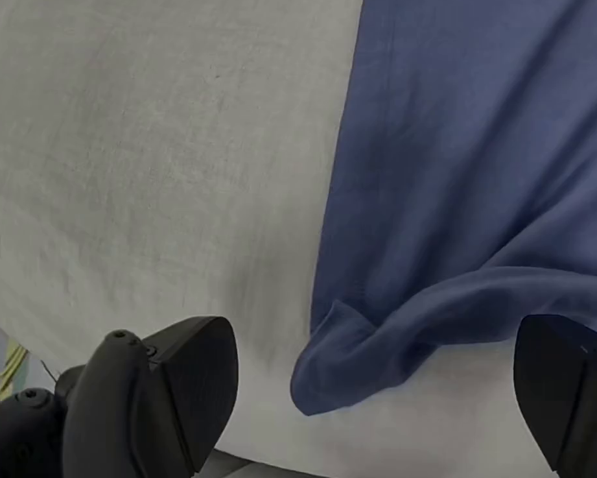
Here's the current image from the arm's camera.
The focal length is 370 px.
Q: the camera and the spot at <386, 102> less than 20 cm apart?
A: Yes.
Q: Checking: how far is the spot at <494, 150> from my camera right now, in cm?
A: 14.3 cm.
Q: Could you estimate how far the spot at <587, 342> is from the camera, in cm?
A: 7.1 cm.
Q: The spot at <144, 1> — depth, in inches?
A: 8.5 in.
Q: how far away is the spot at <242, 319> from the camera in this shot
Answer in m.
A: 0.150 m.
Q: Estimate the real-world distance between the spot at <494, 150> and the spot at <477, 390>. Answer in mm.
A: 104 mm.
